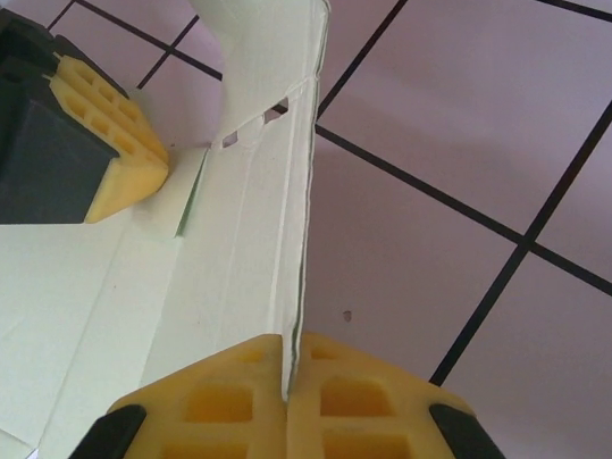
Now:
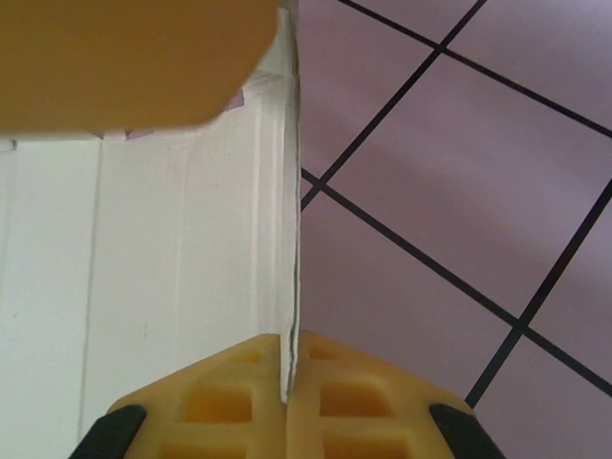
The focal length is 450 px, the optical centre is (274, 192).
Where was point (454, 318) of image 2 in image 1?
[457, 242]
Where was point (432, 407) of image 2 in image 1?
on the gripper
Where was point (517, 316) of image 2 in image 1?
[522, 233]
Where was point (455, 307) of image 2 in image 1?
[457, 231]
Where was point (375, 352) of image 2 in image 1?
[378, 282]
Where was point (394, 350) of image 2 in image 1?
[397, 278]
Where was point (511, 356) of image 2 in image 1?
[517, 273]
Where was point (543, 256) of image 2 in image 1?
[549, 170]
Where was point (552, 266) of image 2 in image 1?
[559, 179]
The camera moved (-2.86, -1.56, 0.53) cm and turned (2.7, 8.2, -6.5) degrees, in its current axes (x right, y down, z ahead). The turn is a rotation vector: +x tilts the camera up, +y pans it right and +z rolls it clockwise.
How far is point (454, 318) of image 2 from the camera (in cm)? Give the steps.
Same point in image 1: (457, 242)
Lens distortion: small
Without the rotation = (457, 242) rotated by (-2.7, -8.2, 6.5) degrees = (379, 277)
Disparity in x = 379 - 454 = -75 px
Pixels from centre = 379 - 274 = 105 px
Depth = (focal length * move right - pixels from centre * move ahead) / disparity = (450 * (-2.86) - 105 * 0.53) / (-75) = (-1287 - 55.65) / (-75) = -1342.65 / (-75) = 17.9 cm
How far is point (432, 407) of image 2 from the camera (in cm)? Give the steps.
Same point in image 1: it moves with the camera, so can't triangulate
Estimated depth: about 6.2 cm
